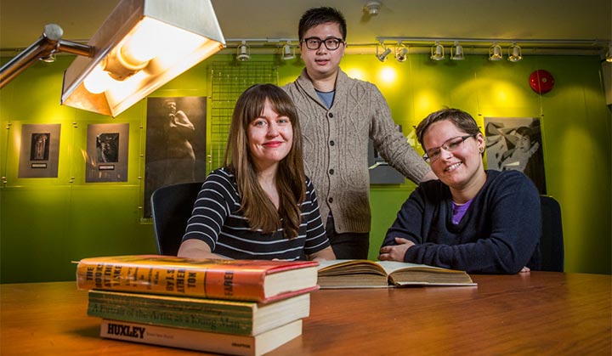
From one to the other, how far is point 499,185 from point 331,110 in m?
0.76

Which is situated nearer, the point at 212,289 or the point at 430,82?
the point at 212,289

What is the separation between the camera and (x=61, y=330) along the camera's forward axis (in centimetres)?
53

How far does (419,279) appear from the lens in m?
0.96

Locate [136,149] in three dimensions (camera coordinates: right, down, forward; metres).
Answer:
(-1.53, -0.26, 3.90)

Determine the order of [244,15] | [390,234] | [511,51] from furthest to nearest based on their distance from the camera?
[511,51] > [244,15] > [390,234]

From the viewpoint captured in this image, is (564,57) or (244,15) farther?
(564,57)

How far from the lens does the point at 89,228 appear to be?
12.5 feet

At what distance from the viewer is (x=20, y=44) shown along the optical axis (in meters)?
3.91

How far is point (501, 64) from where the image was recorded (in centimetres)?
414

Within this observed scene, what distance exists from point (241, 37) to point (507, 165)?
8.87 ft

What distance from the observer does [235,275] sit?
1.31ft

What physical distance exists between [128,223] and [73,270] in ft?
2.06

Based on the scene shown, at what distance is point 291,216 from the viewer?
53.4 inches

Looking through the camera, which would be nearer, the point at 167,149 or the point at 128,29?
the point at 128,29

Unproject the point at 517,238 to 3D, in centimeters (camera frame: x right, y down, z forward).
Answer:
(60, 17, 123)

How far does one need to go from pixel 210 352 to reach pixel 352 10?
336 centimetres

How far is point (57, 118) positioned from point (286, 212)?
3480 mm

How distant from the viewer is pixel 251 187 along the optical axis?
1313 millimetres

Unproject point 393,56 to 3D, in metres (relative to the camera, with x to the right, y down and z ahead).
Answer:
(0.83, -1.14, 4.05)

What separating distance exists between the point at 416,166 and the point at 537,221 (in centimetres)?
59

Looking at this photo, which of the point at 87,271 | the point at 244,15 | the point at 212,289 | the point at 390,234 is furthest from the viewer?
the point at 244,15

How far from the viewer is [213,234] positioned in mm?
1165
